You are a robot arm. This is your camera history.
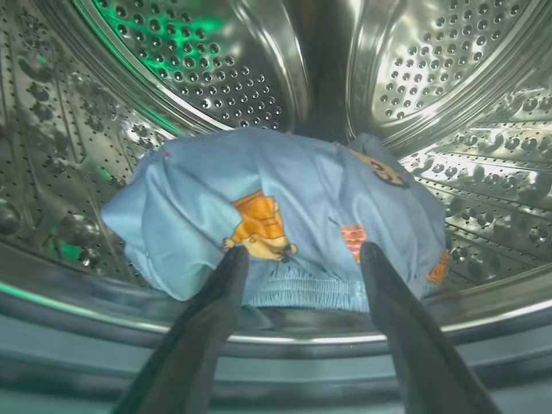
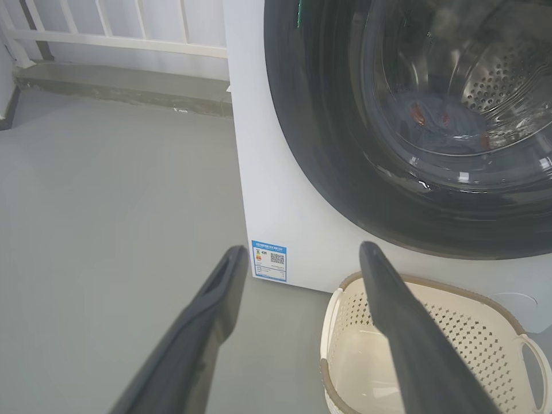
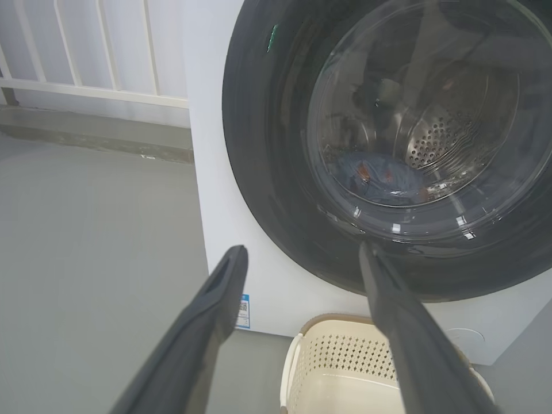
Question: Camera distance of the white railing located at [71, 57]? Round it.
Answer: roughly 1.07 m

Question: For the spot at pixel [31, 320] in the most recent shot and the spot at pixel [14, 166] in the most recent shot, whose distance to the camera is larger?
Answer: the spot at pixel [14, 166] in the most recent shot

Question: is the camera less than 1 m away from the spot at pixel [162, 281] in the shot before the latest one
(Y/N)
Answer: Y

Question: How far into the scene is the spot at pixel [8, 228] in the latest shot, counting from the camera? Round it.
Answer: roughly 0.85 m

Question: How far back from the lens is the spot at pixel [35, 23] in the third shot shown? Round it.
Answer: roughly 1.03 m

